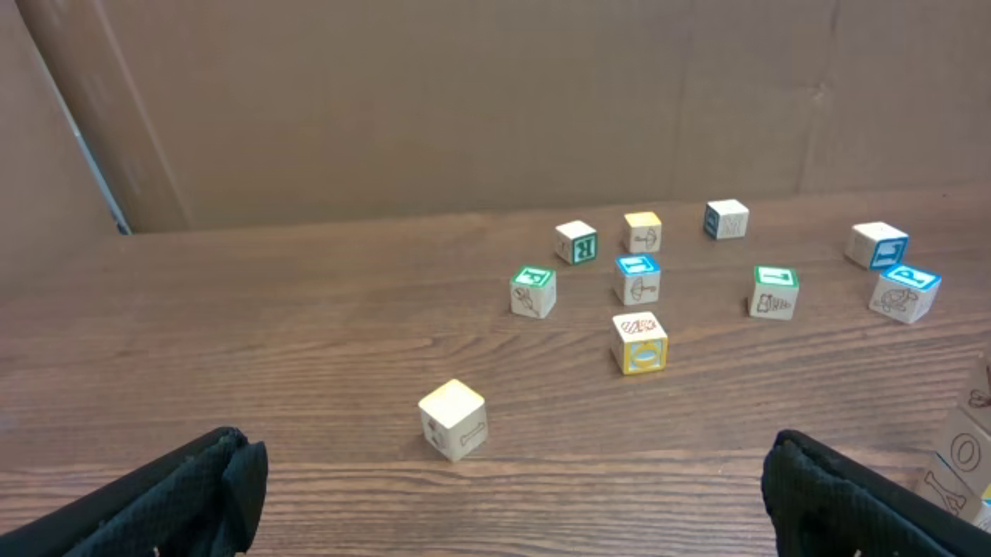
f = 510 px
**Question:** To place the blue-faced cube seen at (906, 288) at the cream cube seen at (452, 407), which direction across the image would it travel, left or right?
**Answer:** left

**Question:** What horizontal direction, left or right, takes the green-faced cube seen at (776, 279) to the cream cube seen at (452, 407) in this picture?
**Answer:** left

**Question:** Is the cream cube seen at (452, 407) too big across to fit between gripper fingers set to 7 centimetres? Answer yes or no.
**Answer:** No.

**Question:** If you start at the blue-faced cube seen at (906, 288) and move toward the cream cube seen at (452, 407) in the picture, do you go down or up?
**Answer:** down

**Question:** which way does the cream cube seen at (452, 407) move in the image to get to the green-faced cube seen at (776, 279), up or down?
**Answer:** up

